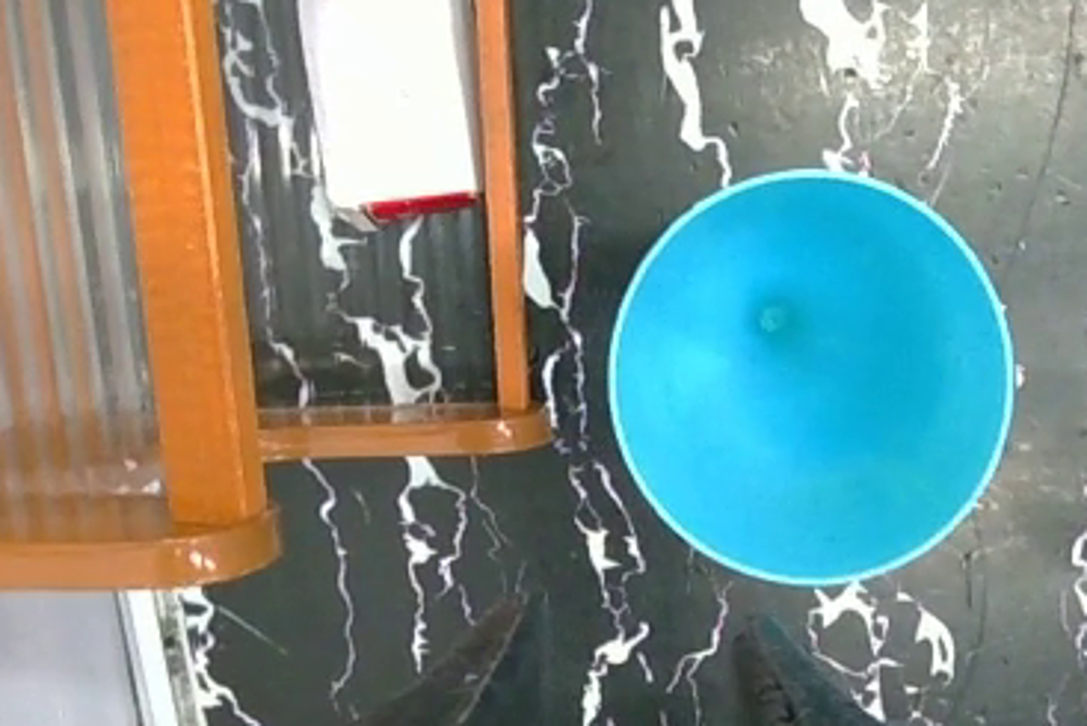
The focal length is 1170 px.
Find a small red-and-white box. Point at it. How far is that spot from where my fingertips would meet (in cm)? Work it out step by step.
Where the fingertips would meet: pixel (633, 630), depth: about 14.9 cm
Small red-and-white box: pixel (383, 13), depth: about 35.6 cm
Ahead = object depth - fingertip depth = 35.6 - 14.9 = 20.7 cm
Right of the fingertips: about -8.0 cm
Down from the fingertips: about -16.3 cm
Distance = sqrt(ahead^2 + right^2 + down^2) = sqrt(20.7^2 + (-8.0)^2 + (-16.3)^2) = 27.5 cm
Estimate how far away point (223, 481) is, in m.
0.25
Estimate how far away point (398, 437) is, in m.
0.37
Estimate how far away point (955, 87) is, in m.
0.37
